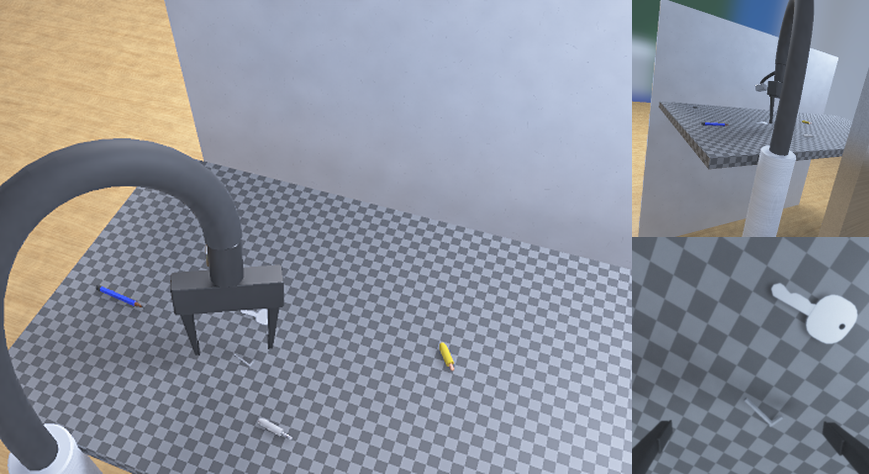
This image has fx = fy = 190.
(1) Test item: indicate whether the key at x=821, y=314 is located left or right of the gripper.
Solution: right
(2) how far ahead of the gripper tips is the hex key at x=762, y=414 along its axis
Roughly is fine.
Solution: 24 mm
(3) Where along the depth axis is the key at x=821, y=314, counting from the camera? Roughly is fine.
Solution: 121 mm
